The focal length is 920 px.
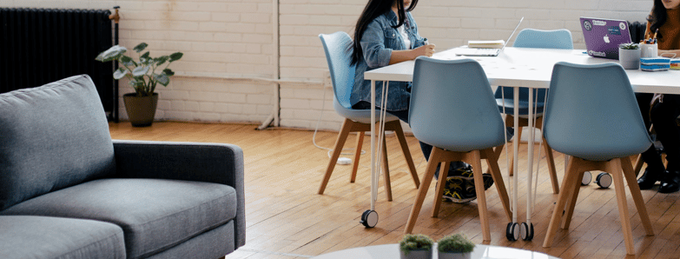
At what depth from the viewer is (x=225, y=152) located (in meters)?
3.11

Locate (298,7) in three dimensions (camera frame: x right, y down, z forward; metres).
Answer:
(-0.29, -0.86, 6.47)

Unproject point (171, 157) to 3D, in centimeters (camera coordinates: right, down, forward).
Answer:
(-59, 10, 320)

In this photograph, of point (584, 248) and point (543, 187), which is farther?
point (543, 187)

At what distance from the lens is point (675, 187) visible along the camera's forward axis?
4635 millimetres

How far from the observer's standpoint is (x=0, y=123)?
281 cm

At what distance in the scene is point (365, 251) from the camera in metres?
2.52

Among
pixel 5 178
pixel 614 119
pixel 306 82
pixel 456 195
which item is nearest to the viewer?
pixel 5 178

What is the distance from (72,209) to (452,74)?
155 cm

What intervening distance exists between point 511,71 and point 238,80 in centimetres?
338

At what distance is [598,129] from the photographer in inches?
136

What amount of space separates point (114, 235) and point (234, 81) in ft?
14.4

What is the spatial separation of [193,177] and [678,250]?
1920mm

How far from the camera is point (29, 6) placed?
7306 millimetres

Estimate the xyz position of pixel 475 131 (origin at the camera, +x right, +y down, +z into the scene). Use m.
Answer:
(0.54, 0.01, 3.64)

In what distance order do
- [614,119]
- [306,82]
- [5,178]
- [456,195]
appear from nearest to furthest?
[5,178], [614,119], [456,195], [306,82]

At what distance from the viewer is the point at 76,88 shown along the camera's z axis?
3.20m

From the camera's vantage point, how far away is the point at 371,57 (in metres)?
4.27

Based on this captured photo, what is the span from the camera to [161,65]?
706cm

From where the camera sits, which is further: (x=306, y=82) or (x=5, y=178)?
(x=306, y=82)

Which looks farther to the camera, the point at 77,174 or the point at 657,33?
the point at 657,33

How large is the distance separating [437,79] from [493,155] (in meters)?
0.42

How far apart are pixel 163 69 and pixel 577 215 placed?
12.5ft
